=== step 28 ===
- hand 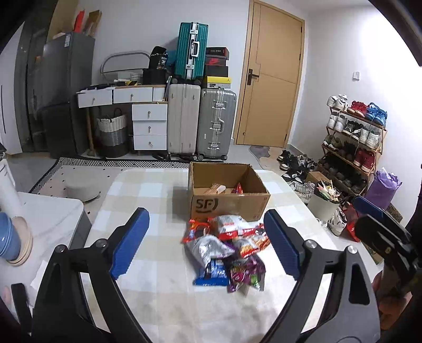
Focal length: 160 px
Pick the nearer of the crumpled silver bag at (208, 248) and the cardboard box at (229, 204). For the crumpled silver bag at (208, 248) versus the cardboard box at (229, 204), closer to the camera is the crumpled silver bag.
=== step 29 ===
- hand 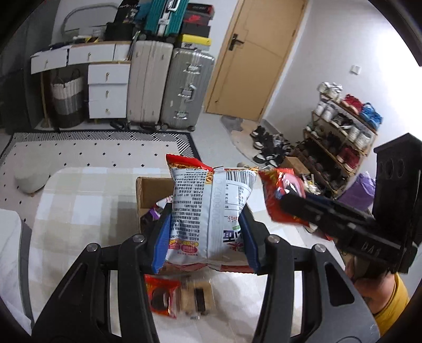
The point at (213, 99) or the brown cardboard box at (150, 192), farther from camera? Between the point at (213, 99) and the brown cardboard box at (150, 192), the more distant from the lens is the point at (213, 99).
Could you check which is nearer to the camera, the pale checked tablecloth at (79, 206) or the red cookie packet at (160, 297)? Between the red cookie packet at (160, 297) and the pale checked tablecloth at (79, 206), the nearer to the camera turns out to be the red cookie packet.
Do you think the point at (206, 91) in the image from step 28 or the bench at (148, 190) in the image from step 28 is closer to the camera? In the depth comparison of the point at (206, 91) in the image from step 28 and the bench at (148, 190) in the image from step 28, the closer one is the bench at (148, 190) in the image from step 28.
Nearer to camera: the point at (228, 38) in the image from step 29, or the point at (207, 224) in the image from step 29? From the camera's viewpoint, the closer of the point at (228, 38) in the image from step 29 and the point at (207, 224) in the image from step 29 is the point at (207, 224) in the image from step 29.
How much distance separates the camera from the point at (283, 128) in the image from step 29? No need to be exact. The point at (283, 128) in the image from step 29 appears at a camera distance of 237 cm.
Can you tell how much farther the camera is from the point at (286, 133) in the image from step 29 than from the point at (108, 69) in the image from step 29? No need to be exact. The difference in camera distance, the point at (286, 133) in the image from step 29 minus the point at (108, 69) in the image from step 29, is 130 cm.
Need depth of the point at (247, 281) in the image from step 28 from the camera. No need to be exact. The camera sees the point at (247, 281) in the image from step 28 at a depth of 29 cm.
